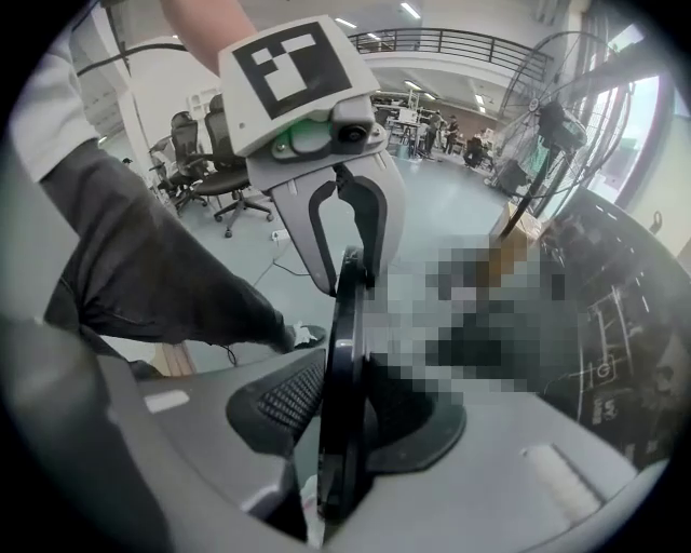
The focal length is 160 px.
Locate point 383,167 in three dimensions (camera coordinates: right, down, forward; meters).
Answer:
(0.029, -0.083, 0.115)

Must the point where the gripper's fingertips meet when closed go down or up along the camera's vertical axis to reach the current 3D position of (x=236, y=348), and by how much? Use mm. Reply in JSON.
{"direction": "down", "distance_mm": 322}

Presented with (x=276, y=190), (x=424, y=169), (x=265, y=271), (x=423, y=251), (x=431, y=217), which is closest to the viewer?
(x=276, y=190)

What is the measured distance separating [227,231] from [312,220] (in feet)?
4.666

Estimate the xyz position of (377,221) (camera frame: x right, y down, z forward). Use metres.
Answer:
(0.025, -0.042, 0.133)

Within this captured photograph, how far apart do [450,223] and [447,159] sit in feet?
11.121

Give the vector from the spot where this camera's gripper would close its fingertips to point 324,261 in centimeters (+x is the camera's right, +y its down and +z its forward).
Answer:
(-1.2, -6.1, 2.3)

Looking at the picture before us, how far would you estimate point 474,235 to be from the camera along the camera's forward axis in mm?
1349

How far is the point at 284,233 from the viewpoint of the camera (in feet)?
3.874

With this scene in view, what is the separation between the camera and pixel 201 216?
133.5 centimetres

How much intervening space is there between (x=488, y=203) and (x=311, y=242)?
2.996 metres

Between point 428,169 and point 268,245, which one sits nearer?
point 268,245

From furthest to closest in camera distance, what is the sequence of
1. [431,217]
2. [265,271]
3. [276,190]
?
[431,217], [265,271], [276,190]

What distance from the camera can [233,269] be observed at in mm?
970

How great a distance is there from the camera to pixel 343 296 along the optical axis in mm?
122

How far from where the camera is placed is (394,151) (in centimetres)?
280.4

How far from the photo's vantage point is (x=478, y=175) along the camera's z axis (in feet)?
9.502

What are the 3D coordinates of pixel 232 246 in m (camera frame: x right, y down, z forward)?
(-0.885, -0.192, 1.095)

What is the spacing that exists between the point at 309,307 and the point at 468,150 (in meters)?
5.299

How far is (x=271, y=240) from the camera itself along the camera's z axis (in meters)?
1.155

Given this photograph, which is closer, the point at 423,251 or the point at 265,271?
the point at 265,271

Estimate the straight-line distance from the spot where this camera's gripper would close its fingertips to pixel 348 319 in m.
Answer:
0.022

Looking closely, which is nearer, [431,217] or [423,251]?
[423,251]

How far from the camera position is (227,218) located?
1.304 meters

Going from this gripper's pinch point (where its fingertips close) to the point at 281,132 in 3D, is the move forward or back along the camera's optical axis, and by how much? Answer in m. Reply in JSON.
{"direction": "back", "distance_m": 0.022}

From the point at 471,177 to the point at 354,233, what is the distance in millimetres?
3337

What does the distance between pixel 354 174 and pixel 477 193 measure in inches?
124.10
